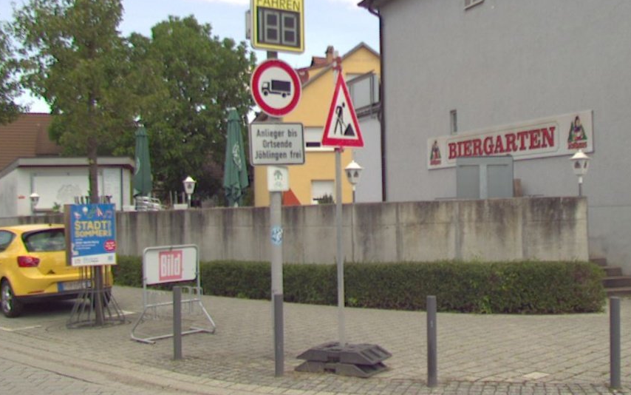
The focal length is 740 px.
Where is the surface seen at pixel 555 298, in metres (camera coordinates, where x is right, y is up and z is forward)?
(3.44, -1.40, 10.34)

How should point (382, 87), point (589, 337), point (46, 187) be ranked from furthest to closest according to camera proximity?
point (46, 187), point (382, 87), point (589, 337)

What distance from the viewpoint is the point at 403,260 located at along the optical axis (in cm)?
1198

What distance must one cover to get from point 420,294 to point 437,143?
769cm

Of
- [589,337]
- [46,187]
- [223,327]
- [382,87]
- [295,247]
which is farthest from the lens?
[46,187]

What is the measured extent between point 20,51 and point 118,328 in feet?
12.9

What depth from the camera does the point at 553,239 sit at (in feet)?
36.7

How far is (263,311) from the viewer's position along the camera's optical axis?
11657mm

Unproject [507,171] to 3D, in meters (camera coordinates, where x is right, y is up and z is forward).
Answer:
(3.14, 0.41, 11.84)

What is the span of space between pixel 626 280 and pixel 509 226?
247 cm

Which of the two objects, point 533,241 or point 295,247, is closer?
point 533,241

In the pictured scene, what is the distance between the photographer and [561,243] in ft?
36.7

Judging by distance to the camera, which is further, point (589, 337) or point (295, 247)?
point (295, 247)

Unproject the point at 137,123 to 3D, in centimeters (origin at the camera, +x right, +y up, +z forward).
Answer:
(-261, 105, 1102)

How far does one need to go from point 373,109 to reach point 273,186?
21.1 m

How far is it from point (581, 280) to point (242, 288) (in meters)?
6.05

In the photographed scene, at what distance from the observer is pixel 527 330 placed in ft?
29.9

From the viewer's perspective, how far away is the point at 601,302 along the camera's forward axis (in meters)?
10.3

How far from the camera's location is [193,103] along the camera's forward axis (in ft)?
164

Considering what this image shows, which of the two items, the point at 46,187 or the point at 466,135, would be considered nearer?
the point at 466,135

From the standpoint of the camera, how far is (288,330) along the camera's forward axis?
9704mm

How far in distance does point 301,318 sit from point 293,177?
28.0m

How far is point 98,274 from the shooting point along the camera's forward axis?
40.2ft
